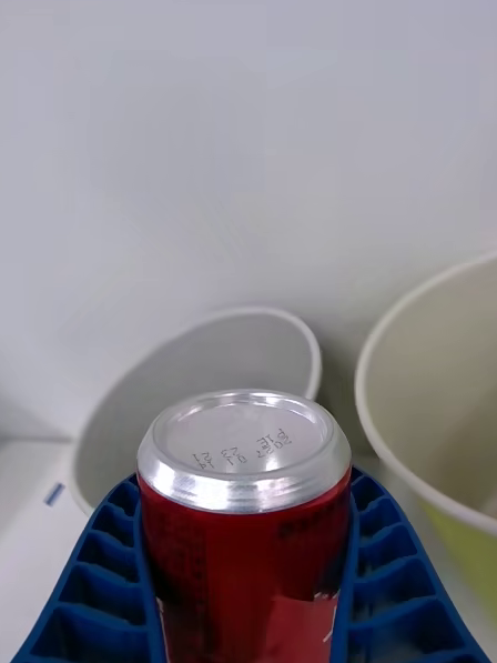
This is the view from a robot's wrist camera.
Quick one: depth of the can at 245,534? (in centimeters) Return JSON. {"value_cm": 8.8}
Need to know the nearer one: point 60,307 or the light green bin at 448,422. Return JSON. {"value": "light green bin at 448,422"}
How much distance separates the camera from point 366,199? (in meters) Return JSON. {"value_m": 0.297}
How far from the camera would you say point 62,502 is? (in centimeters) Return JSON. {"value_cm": 66.6}
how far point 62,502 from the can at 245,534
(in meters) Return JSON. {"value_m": 0.683}
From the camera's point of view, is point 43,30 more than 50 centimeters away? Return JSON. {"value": false}
